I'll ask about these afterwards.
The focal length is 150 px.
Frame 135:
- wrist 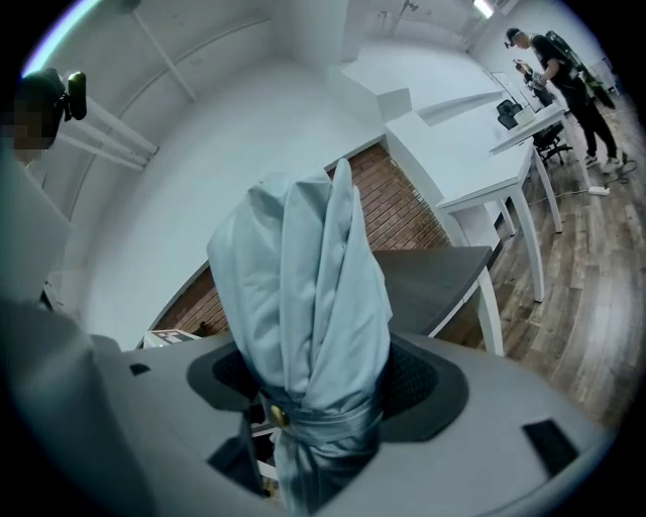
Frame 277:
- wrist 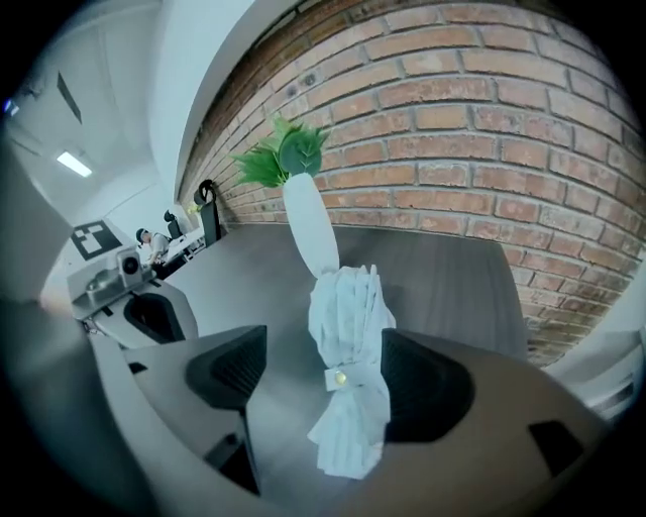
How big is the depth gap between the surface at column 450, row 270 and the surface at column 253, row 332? 16.2 cm.
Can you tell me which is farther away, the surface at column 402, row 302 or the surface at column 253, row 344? The surface at column 402, row 302.
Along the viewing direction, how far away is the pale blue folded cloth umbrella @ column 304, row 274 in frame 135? 7.5 cm.
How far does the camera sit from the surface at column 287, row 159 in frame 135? 90.9 cm.
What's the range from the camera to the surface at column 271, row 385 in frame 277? 17.2 cm.
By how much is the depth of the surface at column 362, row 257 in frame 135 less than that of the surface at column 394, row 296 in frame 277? 15.7 cm.
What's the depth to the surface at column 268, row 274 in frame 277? 40.1 cm.
